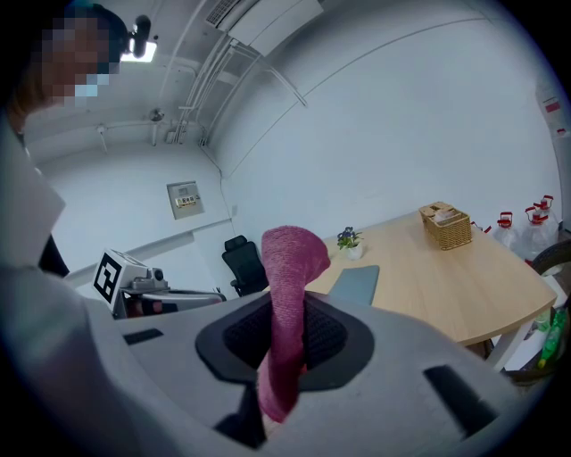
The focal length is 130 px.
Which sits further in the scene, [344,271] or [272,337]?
[344,271]

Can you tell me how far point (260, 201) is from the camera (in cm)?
184.2

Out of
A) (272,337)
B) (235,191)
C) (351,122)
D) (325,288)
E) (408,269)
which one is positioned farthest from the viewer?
(235,191)

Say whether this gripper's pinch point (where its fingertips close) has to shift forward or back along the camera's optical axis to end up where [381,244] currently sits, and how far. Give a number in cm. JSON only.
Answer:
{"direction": "forward", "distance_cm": 51.5}

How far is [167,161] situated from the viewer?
166.5 centimetres

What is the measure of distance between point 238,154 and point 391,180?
6.576 ft

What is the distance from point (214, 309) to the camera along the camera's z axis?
0.064 meters

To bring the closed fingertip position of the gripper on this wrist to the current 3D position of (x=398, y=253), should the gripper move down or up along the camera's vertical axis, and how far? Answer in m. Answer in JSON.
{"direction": "down", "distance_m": 0.072}

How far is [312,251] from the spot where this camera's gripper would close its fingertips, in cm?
4.2

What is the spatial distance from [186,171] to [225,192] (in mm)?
786

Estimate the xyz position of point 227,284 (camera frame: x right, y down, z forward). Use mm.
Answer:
(-959, 978, 1960)

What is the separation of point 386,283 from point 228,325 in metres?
0.474

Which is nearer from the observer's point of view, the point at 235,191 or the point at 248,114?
the point at 248,114

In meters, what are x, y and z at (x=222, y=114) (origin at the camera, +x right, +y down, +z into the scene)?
(-1.087, -1.863, 1.785)

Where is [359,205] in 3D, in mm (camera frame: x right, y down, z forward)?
(634, -159, 1081)

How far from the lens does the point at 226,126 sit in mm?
1884

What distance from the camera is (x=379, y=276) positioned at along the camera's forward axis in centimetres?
39.8

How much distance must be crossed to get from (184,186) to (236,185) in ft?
2.900

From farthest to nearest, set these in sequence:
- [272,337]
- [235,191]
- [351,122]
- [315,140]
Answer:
[235,191], [315,140], [351,122], [272,337]

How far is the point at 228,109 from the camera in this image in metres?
1.731

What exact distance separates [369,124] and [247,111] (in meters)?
1.615

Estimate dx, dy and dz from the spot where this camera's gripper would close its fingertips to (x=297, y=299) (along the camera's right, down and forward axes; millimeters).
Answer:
(15, -1, -22)

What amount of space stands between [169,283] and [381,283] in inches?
89.24

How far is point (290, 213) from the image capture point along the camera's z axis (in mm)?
1577

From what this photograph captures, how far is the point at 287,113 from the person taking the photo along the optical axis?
122.6cm

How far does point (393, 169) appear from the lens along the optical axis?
830mm

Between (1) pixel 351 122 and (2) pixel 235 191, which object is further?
(2) pixel 235 191
